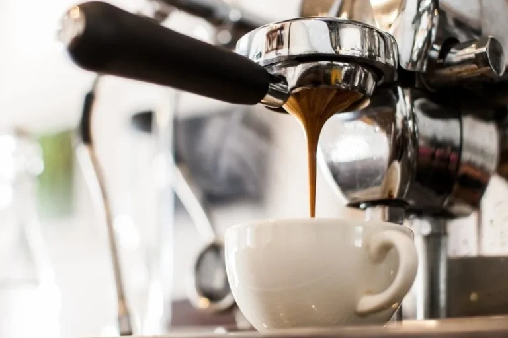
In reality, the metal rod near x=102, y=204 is 0.010 m wide.
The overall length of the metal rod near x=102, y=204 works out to 0.193 m.
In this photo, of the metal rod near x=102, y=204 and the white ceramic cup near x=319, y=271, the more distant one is the metal rod.
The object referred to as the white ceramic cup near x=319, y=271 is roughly 0.086 m long.
